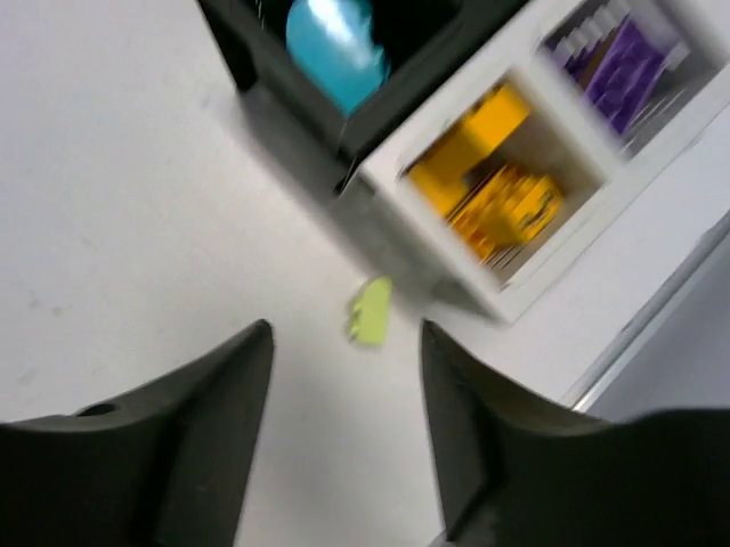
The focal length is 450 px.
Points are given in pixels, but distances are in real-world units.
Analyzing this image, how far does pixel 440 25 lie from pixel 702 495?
0.798ft

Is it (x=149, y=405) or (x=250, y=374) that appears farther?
(x=250, y=374)

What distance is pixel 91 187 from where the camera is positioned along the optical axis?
31.1 cm

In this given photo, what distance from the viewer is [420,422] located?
0.350 metres

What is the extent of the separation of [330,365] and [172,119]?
212mm

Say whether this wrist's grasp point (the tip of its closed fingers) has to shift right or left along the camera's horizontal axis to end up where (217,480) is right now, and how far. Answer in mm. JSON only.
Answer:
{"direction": "left", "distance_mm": 25}

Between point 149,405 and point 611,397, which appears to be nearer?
point 149,405

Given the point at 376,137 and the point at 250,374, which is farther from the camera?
the point at 376,137

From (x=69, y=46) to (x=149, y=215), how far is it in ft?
0.416

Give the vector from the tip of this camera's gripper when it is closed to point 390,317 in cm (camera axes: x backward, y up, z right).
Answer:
(-19.3, -1.2, 2.6)

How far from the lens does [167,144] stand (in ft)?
1.036

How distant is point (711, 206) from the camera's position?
371mm

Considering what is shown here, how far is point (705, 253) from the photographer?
1.234ft

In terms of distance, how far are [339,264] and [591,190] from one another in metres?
0.177

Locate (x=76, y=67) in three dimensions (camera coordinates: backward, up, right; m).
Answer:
(-0.306, 0.147, -0.200)

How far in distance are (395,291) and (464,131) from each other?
148mm

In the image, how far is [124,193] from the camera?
0.314 m

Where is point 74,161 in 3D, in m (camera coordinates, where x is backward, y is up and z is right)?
(-0.309, 0.083, -0.203)

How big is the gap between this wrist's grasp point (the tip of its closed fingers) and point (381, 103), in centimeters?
11.3

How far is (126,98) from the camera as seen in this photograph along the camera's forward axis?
0.311m

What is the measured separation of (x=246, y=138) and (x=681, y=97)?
0.269 meters

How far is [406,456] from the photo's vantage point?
35.0cm

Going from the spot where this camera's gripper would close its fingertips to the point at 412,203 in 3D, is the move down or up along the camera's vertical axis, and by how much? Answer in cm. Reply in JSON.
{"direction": "up", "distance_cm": 5.2}

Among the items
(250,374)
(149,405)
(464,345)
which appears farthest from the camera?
(464,345)

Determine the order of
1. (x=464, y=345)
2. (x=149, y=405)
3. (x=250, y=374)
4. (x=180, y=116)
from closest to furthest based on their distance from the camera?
(x=149, y=405), (x=250, y=374), (x=180, y=116), (x=464, y=345)

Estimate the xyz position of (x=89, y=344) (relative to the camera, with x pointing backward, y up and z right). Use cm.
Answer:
(-31.7, -4.6, -19.8)

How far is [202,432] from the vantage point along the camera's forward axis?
0.085m
